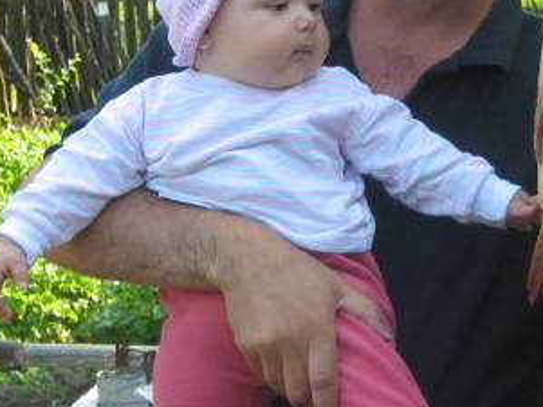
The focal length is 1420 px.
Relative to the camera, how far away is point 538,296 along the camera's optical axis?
2574 millimetres

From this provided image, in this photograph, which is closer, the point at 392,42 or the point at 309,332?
the point at 309,332

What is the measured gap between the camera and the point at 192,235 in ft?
8.52

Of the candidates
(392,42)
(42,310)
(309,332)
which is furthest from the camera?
(42,310)

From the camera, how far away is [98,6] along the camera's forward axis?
19.1 meters

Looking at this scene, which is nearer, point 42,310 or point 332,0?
point 332,0

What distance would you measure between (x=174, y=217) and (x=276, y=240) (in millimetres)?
222

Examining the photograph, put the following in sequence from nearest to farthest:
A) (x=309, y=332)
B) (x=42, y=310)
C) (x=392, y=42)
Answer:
(x=309, y=332) → (x=392, y=42) → (x=42, y=310)

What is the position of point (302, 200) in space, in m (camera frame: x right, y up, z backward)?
(0.06, 0.01, -2.63)

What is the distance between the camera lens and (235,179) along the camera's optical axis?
2661mm

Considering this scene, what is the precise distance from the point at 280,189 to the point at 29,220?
46 centimetres

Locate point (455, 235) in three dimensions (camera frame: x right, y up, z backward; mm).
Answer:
(347, -60, -2665)

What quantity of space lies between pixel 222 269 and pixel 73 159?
0.39m

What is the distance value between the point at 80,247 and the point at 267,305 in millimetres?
506

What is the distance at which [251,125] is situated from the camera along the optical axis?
2.69m

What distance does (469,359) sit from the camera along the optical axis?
2.62 meters

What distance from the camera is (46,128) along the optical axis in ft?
55.9

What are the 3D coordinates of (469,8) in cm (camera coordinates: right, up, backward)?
(40, 40, -285)

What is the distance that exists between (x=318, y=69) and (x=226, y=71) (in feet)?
0.58

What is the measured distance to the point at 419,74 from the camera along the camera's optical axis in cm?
281

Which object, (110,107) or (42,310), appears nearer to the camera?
(110,107)

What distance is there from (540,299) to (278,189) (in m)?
0.54

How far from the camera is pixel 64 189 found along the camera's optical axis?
2.68 m
